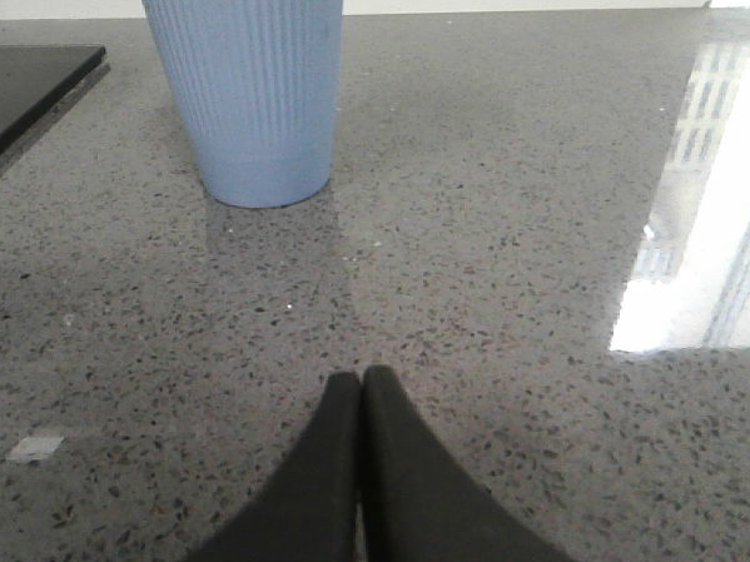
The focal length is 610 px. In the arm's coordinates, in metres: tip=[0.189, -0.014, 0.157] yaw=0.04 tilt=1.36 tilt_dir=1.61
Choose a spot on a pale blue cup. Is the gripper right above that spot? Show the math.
Pale blue cup: pixel (253, 74)
Going straight down, the gripper lands at: (373, 538)
Offset right in the image ≈ -0.034 m
Offset up in the image ≈ 0.127 m
Image right, in the arm's axes = (cos(yaw), sin(yaw)) = (cos(0.04), sin(0.04)) = (0.999, 0.040)
Image up, in the arm's axes = (-sin(yaw), cos(yaw)) = (-0.040, 0.999)
Move = offset right × image right + offset up × image up = -0.034 × (0.999, 0.040) + 0.127 × (-0.040, 0.999) = (-0.039, 0.126) m
Target = tip + move = (0.189, -0.014) + (-0.039, 0.126) = (0.150, 0.112) m
Distance to move = √((-0.039)² + 0.126²) = 0.132 m
Lined up (within 0.02 m)? 0.132 ≥ 0.02, so no
